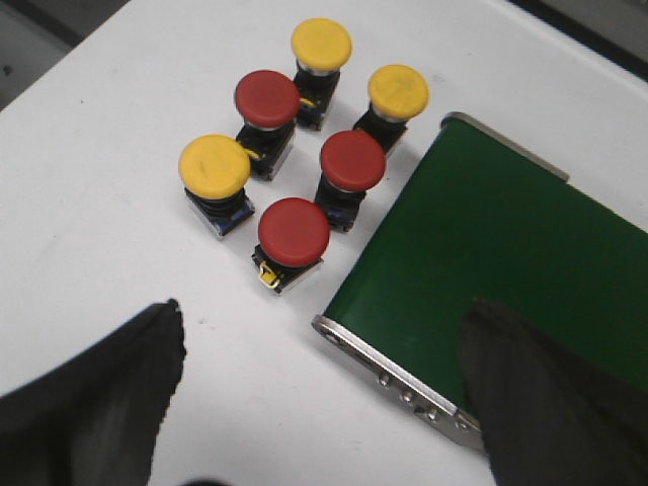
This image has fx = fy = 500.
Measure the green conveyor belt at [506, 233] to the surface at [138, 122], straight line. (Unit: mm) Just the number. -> 255
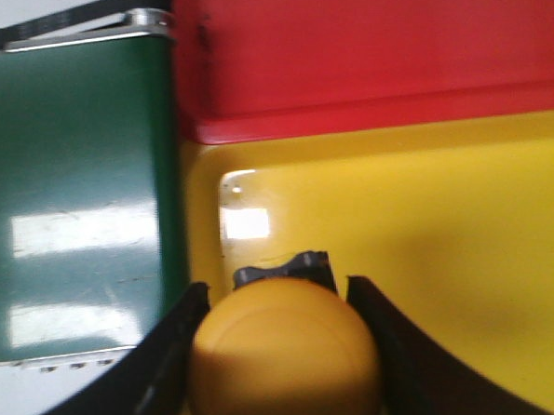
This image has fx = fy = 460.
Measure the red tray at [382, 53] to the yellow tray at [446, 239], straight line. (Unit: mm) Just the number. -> 123
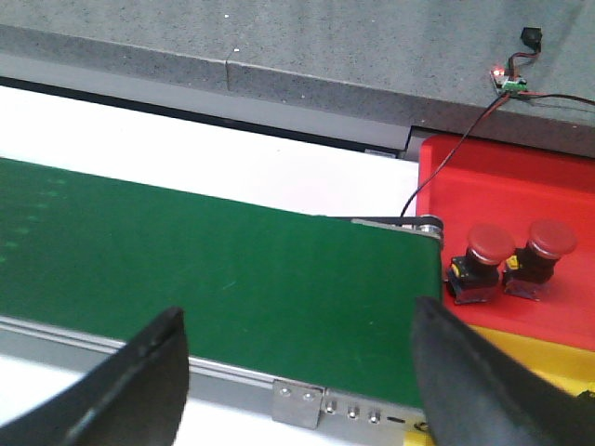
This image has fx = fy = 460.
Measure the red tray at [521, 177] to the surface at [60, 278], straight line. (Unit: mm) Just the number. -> 492
